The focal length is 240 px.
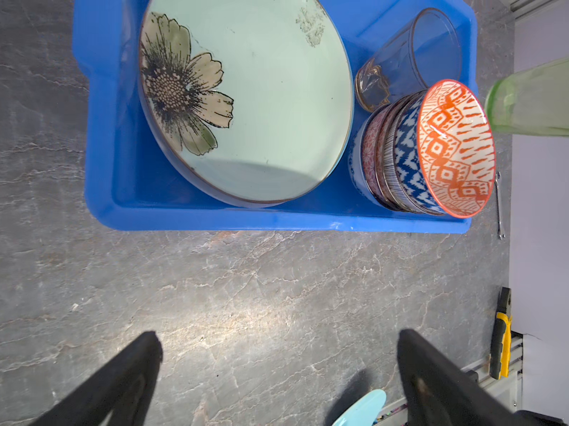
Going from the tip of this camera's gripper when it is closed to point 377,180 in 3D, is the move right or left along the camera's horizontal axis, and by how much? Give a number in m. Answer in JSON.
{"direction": "right", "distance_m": 0.099}

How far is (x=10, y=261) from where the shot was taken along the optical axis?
172mm

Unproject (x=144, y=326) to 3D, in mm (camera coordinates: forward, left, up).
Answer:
(216, 129, -97)

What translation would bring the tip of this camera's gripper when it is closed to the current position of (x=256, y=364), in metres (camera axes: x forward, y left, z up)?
(0.175, 0.027, -0.109)

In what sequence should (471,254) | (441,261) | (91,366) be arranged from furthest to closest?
(471,254), (441,261), (91,366)

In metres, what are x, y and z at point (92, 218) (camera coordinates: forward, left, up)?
(0.195, 0.162, -0.005)

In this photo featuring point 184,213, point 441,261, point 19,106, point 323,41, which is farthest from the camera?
point 441,261

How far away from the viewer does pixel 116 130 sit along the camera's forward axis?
0.403 ft

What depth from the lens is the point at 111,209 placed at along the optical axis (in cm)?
12.2

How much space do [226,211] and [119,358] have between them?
90 millimetres

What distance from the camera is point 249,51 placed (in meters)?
0.22

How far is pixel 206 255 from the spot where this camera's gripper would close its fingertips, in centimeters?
16.4

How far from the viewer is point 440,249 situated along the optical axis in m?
0.44

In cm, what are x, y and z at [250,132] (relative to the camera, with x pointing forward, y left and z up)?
(22.4, 3.2, 7.1)

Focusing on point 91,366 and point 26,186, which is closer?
point 26,186

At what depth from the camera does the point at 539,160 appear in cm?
54.5

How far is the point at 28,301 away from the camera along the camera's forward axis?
178 millimetres

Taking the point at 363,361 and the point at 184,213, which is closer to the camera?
the point at 184,213

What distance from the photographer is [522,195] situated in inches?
22.28

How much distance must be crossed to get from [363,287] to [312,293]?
0.292 ft

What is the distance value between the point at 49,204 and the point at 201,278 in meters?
0.14

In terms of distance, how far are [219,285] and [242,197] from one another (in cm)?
9.7

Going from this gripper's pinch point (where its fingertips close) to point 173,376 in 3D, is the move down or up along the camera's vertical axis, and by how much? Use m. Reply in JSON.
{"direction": "down", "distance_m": 0.097}

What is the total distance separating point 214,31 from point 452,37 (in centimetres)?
28.4

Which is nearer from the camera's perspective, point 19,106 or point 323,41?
point 19,106

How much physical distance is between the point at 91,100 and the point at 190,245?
0.470 feet

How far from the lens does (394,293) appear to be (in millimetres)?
379
